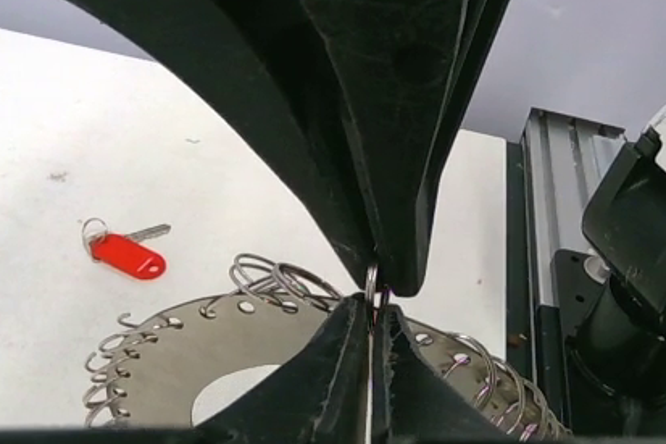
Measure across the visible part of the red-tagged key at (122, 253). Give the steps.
Physical size ≈ 4.8 cm
Edges: (93, 240), (162, 272)
Size in the image = sqrt((162 - 93)^2 + (272 - 240)^2) = 76 px
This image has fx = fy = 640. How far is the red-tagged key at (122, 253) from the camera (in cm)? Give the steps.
Distance = focal length * physical size / size in the image = 640 * 4.8 / 76 = 40.4 cm
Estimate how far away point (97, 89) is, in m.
0.520
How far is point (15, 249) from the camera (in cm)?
37.7
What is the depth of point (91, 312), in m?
0.353
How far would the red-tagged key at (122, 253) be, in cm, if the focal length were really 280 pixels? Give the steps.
Distance = focal length * physical size / size in the image = 280 * 4.8 / 76 = 17.7 cm
